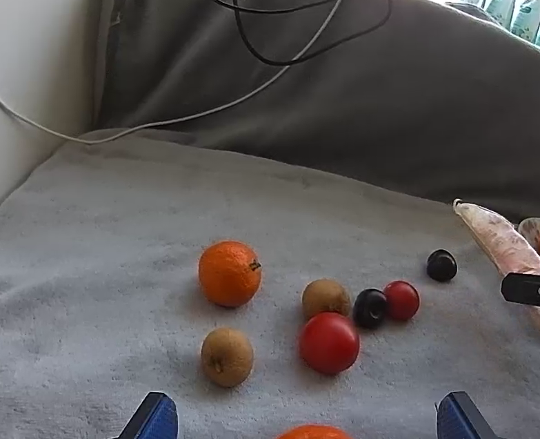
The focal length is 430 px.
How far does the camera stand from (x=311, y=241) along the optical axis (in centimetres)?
30.6

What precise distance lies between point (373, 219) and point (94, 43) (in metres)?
0.32

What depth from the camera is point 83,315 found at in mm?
208

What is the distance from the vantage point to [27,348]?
18.1 cm

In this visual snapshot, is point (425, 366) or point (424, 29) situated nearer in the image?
point (425, 366)

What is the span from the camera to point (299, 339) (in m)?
0.22

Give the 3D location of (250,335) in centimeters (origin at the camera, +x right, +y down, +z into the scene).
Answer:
(-1.1, 6.2, 22.4)

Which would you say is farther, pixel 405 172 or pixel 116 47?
pixel 405 172

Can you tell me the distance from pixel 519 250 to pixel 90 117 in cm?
41.6

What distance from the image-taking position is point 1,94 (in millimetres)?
253

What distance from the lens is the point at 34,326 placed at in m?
0.19

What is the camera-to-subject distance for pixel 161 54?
0.39 meters

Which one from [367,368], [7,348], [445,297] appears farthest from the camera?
[445,297]

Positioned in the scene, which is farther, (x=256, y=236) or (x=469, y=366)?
(x=256, y=236)

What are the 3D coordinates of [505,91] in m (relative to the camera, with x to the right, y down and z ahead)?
(0.238, -0.142, 0.380)

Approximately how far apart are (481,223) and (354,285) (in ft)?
0.33

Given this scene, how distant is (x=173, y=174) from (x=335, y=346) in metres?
0.21

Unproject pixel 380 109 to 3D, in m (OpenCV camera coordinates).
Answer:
(0.107, -0.112, 0.403)

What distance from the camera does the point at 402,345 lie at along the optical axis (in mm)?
237

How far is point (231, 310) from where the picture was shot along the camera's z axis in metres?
0.23

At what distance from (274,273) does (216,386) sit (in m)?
0.10

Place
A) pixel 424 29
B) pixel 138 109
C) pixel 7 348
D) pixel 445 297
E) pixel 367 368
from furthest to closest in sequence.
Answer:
1. pixel 138 109
2. pixel 424 29
3. pixel 445 297
4. pixel 367 368
5. pixel 7 348

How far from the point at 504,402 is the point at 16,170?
0.38 meters
